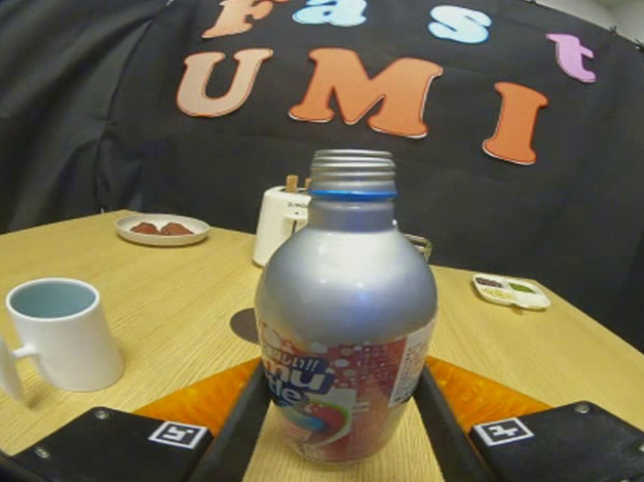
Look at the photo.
Prompt: So which is further, the silver bottle @ (x=345, y=314) or the small white tray @ (x=510, y=291)?
Response: I'd go with the small white tray.

Prompt: How far does the white container @ (x=279, y=225) lie from the point of view of this shot?
Response: Depth: 58.9cm.

Prompt: Is the silver bottle @ (x=345, y=314)'s width bigger than 3.1cm? Yes or no?
Response: Yes.

Prompt: What distance separates the small white tray @ (x=510, y=291) from the white cup @ (x=65, y=336)?
Response: I'd say 72.1cm.

